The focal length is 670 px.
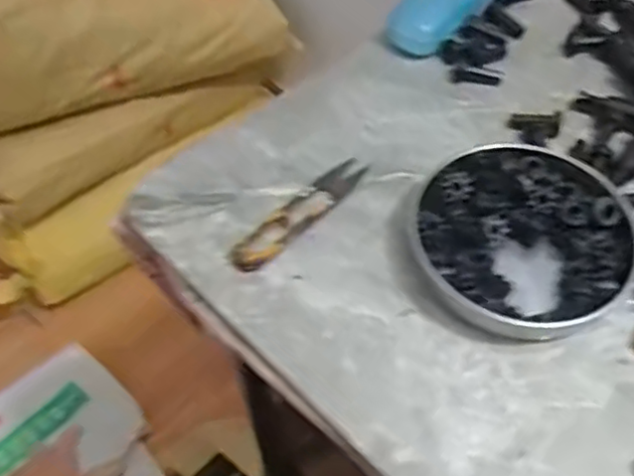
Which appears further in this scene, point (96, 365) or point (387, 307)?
point (96, 365)

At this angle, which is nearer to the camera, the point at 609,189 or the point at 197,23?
the point at 609,189

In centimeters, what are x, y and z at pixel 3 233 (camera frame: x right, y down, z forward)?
(-55.3, -0.8, 121.6)

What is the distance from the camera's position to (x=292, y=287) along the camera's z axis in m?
0.421

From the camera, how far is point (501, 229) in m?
0.428

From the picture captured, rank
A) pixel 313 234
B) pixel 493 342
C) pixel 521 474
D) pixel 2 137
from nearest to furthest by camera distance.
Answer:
pixel 521 474 < pixel 493 342 < pixel 313 234 < pixel 2 137

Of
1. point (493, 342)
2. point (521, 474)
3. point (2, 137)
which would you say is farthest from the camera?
point (2, 137)

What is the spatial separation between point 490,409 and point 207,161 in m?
0.257

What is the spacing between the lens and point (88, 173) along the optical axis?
122.5 cm

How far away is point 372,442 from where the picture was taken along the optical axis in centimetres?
35.7

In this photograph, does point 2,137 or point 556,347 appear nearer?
point 556,347

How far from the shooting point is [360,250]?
17.02 inches

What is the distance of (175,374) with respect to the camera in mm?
1227

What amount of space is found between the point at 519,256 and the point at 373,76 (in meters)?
0.198

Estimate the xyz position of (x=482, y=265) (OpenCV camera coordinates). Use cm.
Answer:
(10.2, 1.7, 40.5)

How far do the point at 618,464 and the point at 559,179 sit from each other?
18.9 centimetres

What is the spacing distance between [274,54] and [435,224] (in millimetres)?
964

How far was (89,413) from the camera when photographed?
1.197 m

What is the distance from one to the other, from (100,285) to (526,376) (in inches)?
43.09

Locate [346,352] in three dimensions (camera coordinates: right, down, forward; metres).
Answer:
(0.017, 0.067, 0.389)

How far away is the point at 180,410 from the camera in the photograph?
1202mm

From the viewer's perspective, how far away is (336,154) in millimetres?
516
